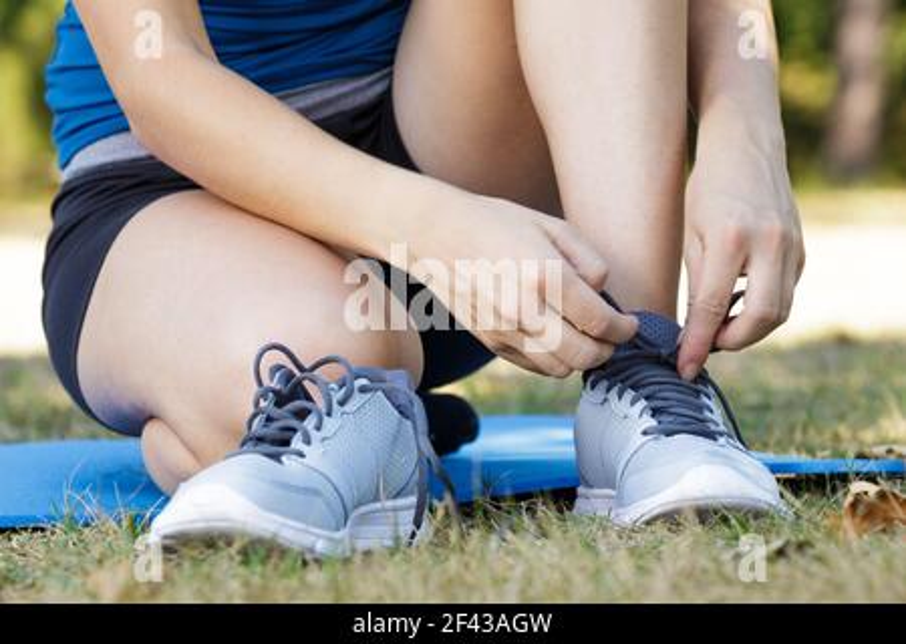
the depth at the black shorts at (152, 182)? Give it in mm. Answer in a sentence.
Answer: The black shorts at (152, 182) lies at roughly 1861 mm from the camera.
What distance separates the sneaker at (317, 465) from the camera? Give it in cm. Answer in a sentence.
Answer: The distance from the camera to the sneaker at (317, 465) is 155.6 cm.
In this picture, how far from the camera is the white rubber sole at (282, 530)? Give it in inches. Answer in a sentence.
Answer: The white rubber sole at (282, 530) is at a depth of 58.9 in.
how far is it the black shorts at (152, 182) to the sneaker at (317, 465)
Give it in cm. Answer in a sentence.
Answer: The direct distance between the black shorts at (152, 182) and the sneaker at (317, 465) works out to 38.9 cm.
